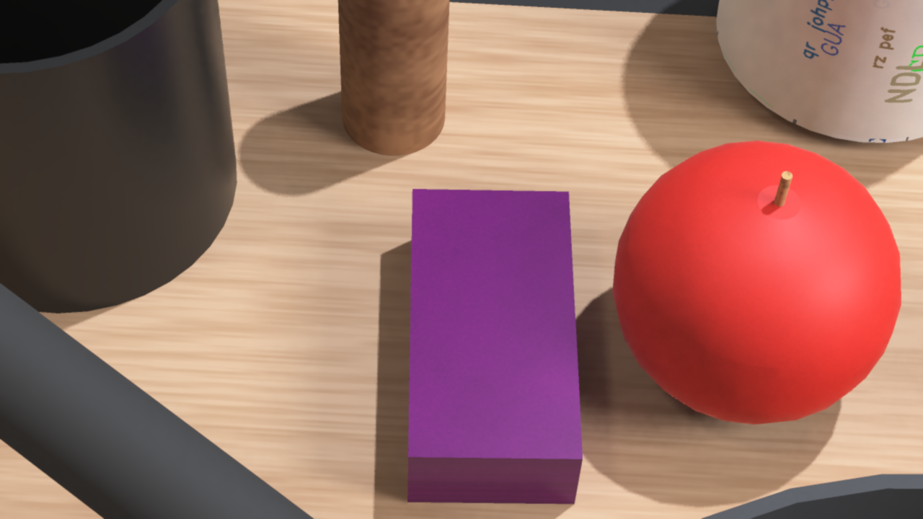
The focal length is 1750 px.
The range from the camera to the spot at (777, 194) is forty-one centimetres.
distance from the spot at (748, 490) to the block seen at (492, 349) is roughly seven centimetres
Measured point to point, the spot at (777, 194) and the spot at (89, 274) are eighteen centimetres apart.
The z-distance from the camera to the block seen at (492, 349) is forty-four centimetres.
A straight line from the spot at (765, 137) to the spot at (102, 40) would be twenty centimetres long.
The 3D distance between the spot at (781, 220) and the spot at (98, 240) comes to seventeen centimetres.
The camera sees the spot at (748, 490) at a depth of forty-four centimetres.
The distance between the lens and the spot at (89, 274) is forty-five centimetres.
